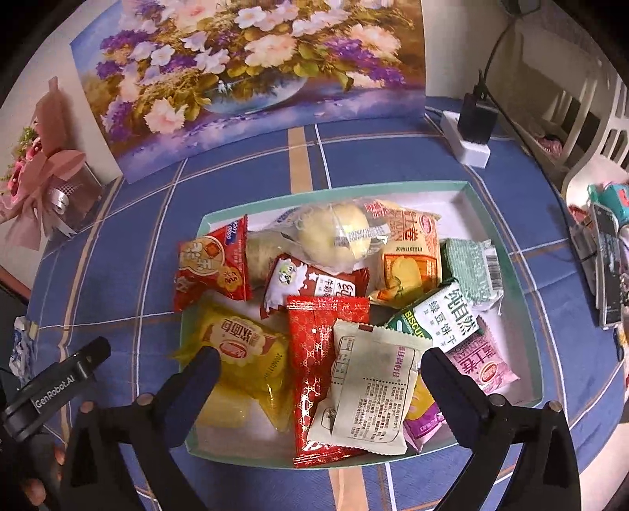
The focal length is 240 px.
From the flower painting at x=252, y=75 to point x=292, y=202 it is 245 mm.
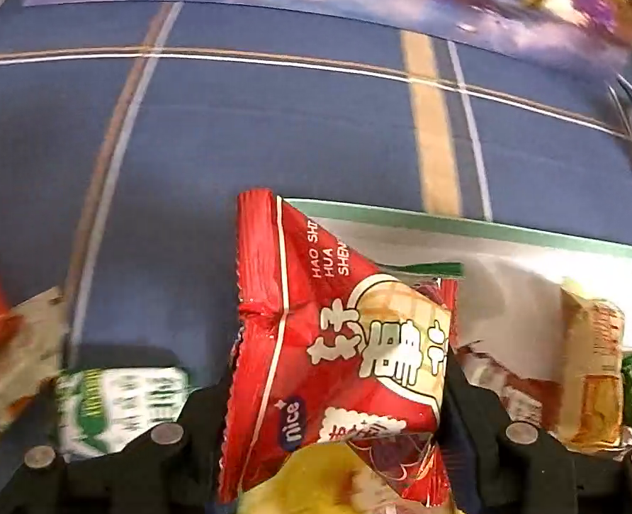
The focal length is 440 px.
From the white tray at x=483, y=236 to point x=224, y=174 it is 157 mm.
